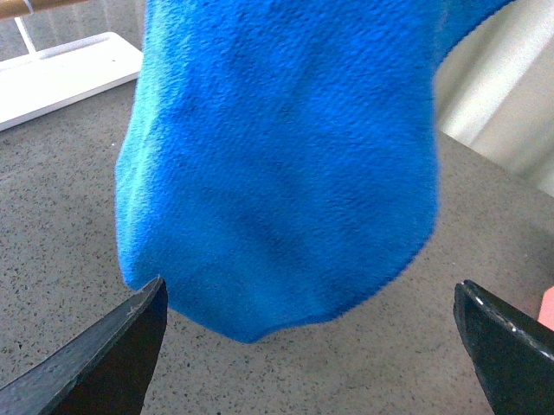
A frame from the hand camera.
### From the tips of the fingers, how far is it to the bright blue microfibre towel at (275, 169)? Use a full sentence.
The distance from the fingertips to the bright blue microfibre towel at (275, 169) is 0.037 m.

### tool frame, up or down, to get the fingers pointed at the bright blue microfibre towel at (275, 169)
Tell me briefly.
Move up.

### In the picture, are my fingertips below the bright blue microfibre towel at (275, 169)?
Yes.

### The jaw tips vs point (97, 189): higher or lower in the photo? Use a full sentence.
In the photo, the jaw tips appear lower than point (97, 189).

